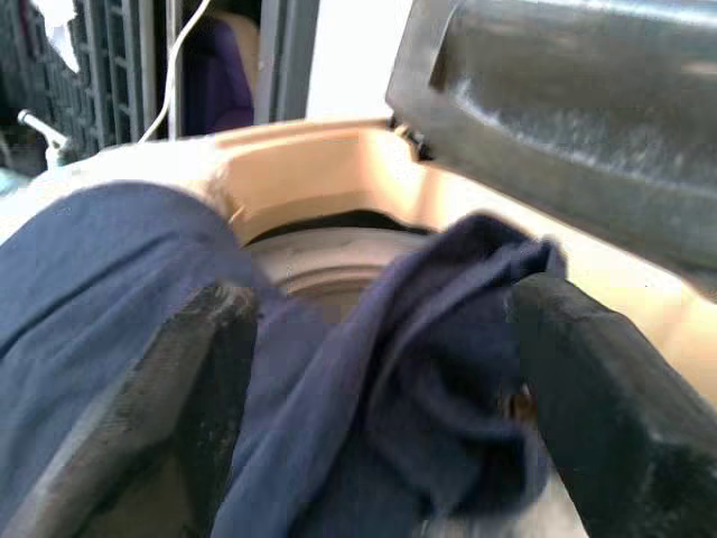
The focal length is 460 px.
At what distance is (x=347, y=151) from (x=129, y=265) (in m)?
0.326

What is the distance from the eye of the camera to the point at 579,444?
7.2 centimetres

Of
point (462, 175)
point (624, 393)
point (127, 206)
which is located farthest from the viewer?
point (462, 175)

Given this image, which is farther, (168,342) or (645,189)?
(645,189)

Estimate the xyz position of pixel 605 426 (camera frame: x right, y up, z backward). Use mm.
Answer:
(36, -24, -65)

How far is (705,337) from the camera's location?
12.27 inches

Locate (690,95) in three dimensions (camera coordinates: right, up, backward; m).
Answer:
(0.232, 0.116, -0.315)

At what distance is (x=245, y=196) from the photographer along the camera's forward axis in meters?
0.423

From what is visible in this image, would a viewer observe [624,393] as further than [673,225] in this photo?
No

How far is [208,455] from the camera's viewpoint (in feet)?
0.229

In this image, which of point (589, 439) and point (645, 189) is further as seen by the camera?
point (645, 189)

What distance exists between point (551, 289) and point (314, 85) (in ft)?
2.783

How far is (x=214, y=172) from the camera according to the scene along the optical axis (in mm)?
345

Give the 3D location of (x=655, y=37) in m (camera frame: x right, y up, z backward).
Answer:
(0.213, 0.160, -0.324)

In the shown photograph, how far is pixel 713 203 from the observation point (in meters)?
0.312

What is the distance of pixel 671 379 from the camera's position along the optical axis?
0.206ft

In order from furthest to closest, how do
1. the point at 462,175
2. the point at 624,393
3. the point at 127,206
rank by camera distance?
the point at 462,175
the point at 127,206
the point at 624,393

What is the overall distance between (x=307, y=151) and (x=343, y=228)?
0.310ft

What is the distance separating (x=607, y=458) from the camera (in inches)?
2.56

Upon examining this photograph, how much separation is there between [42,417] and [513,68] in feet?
1.367

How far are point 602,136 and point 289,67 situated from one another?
0.618 meters

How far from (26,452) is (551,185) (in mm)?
384

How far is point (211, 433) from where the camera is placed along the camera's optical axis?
7.0 centimetres
